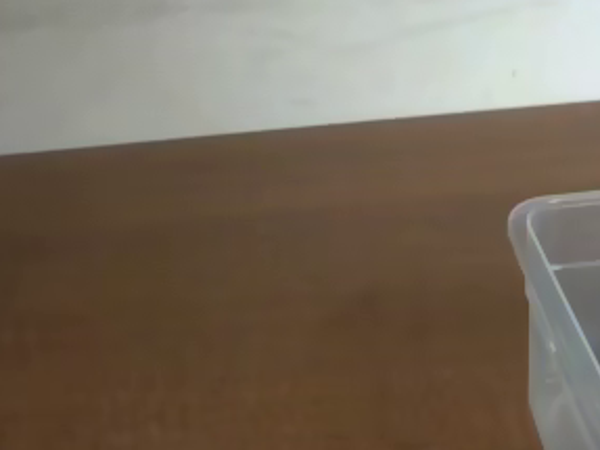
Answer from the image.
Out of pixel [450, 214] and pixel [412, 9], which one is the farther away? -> Pixel [412, 9]
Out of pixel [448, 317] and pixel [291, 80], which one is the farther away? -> Pixel [291, 80]
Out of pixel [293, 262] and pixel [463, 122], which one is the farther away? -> Pixel [463, 122]
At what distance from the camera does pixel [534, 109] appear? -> 23.6 inches
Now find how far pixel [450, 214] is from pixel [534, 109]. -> 7.7 inches
